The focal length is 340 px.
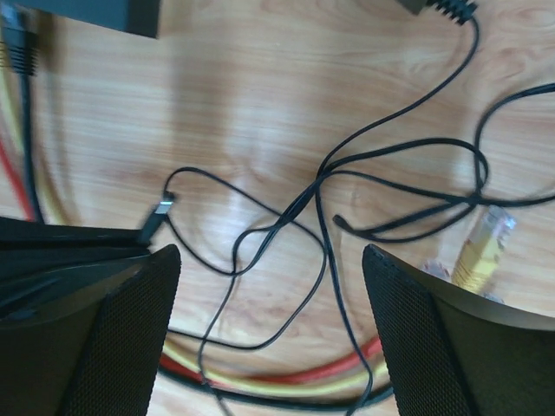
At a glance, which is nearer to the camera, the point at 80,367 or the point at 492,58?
the point at 80,367

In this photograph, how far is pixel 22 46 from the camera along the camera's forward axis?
16.7cm

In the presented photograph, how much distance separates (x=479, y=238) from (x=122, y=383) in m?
0.148

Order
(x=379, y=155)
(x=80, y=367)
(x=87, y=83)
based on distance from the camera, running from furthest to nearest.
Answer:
(x=87, y=83), (x=379, y=155), (x=80, y=367)

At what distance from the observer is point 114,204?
20.5 cm

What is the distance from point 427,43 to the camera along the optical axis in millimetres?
135

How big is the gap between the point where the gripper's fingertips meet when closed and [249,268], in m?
0.048

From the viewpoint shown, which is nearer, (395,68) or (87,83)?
(395,68)

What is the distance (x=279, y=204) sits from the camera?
17.6cm

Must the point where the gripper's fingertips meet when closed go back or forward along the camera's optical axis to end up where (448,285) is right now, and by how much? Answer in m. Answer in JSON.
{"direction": "back", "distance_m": 0.055}

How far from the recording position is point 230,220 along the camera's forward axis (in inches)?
7.36

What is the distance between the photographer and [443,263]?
164mm

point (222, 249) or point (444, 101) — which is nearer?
point (444, 101)

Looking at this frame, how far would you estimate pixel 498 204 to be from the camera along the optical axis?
14.8cm

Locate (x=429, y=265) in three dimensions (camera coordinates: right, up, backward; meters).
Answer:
(0.077, -0.029, -0.165)

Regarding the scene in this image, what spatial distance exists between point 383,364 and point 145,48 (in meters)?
0.212

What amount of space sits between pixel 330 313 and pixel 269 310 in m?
0.037

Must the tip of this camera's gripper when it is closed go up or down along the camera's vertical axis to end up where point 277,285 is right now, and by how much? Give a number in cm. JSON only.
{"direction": "down", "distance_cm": 2.5}

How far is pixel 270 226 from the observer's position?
0.181 m

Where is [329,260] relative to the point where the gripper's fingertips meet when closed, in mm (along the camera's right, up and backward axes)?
(31, -8, -30)

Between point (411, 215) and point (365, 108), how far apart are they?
2.17 inches

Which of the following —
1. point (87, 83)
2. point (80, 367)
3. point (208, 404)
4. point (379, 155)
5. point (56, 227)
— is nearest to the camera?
point (80, 367)

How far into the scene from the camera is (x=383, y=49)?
14.0 cm

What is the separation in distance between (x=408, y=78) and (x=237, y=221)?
109mm

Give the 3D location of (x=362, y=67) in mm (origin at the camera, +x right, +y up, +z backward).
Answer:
(39, 60, -144)

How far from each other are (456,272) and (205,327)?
152mm

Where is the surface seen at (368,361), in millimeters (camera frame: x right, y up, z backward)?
(54, -88, -189)
